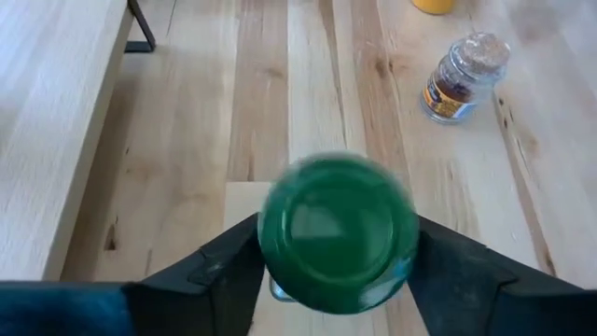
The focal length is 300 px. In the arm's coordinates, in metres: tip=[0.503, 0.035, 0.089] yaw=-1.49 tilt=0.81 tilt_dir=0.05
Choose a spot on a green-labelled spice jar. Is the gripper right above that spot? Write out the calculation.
Green-labelled spice jar: pixel (339, 227)
Going straight down, the gripper lands at: (328, 223)
Offset right in the picture ≈ -0.001 m
Offset up in the picture ≈ -0.009 m
Picture right, in the arm's axes = (cos(yaw), sin(yaw)) = (cos(-1.49), sin(-1.49)) = (0.081, -0.997)
Picture up, in the arm's axes = (-sin(yaw), cos(yaw)) = (0.997, 0.081)
Move = offset right × picture right + offset up × picture up = -0.001 × (0.081, -0.997) + (-0.009) × (0.997, 0.081) = (-0.009, 0.000) m
Goal = tip + move = (0.503, 0.035) + (-0.009, 0.000) = (0.494, 0.035) m
Distance to move = √((-0.009)² + 0.000²) = 0.009 m
Lined up (within 0.02 m)? 0.009 < 0.02, so yes
